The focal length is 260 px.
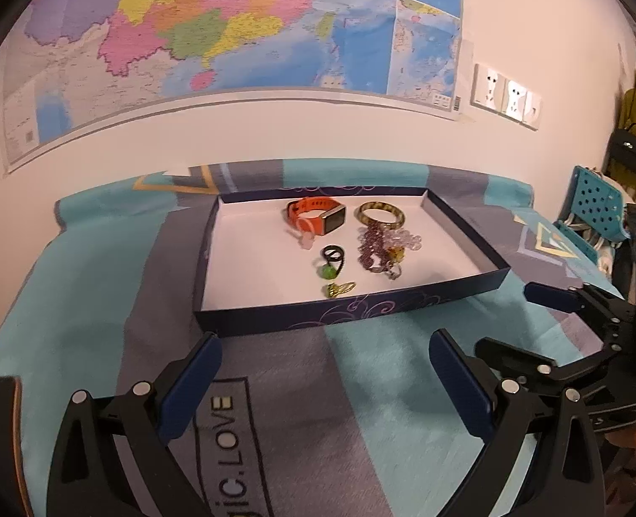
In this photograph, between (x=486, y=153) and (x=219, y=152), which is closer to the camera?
(x=219, y=152)

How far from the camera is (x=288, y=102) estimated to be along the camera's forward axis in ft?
1.057

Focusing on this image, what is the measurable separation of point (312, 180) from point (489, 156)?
1.284ft

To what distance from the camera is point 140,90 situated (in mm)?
248

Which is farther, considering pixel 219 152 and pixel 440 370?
pixel 219 152

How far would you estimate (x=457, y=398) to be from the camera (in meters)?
0.075

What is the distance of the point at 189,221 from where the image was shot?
0.971 ft

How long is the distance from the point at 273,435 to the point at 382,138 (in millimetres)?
417

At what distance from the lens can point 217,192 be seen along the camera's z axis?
1.176ft

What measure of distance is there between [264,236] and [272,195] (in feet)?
0.207

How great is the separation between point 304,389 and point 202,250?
0.470ft

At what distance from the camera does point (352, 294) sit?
221mm

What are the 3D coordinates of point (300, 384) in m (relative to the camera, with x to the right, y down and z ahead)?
(-0.012, 0.083, 0.156)

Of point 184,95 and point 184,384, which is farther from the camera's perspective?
point 184,95

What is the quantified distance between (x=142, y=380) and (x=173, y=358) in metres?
0.031

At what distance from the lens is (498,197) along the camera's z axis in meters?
0.472

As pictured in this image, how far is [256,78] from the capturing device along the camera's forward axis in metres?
0.290

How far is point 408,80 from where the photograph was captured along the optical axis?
1.064 ft

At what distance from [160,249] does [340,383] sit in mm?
233

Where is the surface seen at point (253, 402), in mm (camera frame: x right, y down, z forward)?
(-42, 92, 143)

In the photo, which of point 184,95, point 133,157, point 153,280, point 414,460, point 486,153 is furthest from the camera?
point 486,153

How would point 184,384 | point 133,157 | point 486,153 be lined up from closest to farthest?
point 184,384, point 133,157, point 486,153

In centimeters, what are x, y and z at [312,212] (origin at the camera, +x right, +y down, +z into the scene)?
(-0.7, -5.8, 32.5)
